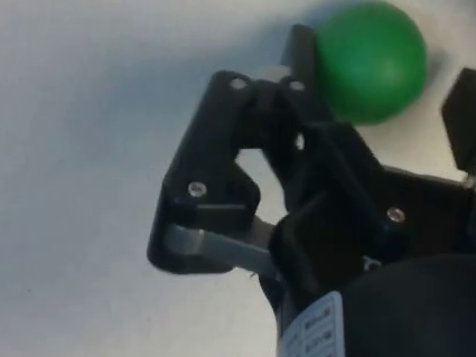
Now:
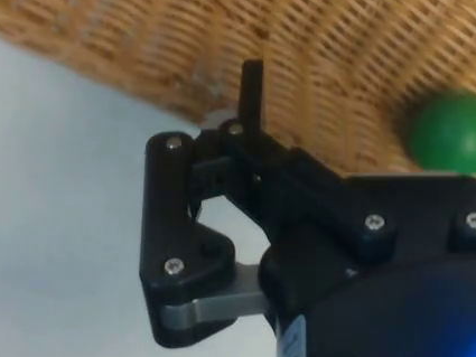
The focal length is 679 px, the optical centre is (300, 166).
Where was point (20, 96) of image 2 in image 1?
out of view
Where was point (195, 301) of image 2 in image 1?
moved
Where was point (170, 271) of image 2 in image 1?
moved
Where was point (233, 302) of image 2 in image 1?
moved
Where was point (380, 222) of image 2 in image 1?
moved
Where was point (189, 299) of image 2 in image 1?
moved
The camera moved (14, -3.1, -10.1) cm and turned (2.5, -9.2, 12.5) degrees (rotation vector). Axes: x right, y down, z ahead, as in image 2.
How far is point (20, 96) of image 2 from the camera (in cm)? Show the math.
Match in image 1: out of view, so can't triangulate
Estimated depth: about 34.0 cm
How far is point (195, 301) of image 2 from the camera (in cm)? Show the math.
Match in image 1: it moved, so can't triangulate
Estimated depth: about 14.3 cm
